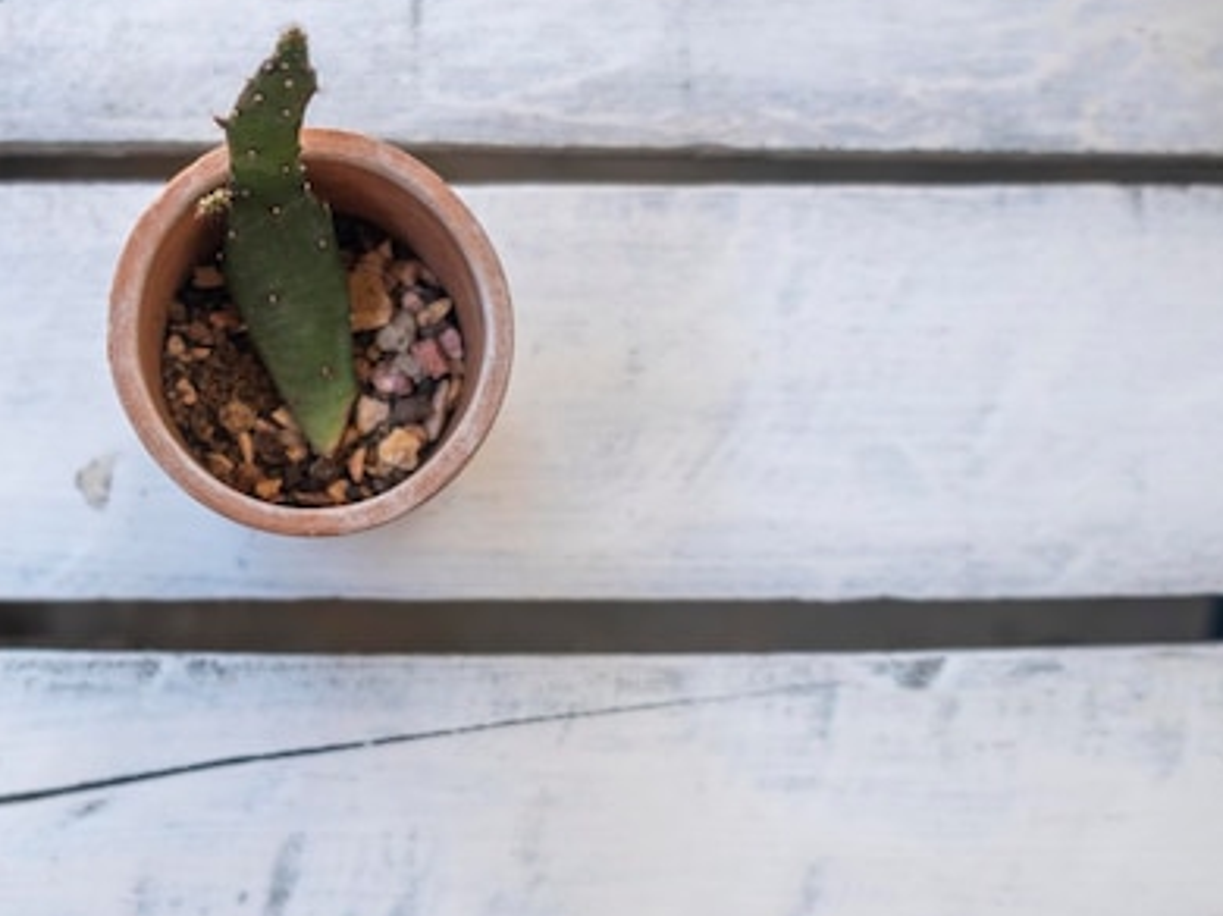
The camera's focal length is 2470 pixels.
A gripper closing on the terracotta pot needs an opening of about 8.5 cm.
A grasp on the succulent plant seen at (286, 249) requires a jaw opening of about 2.4 cm.
Edge to edge, the potted plant seen at (308, 318) spans 8.5 cm.
From where the picture was taken, the succulent plant seen at (286, 249) is about 50.9 cm away.
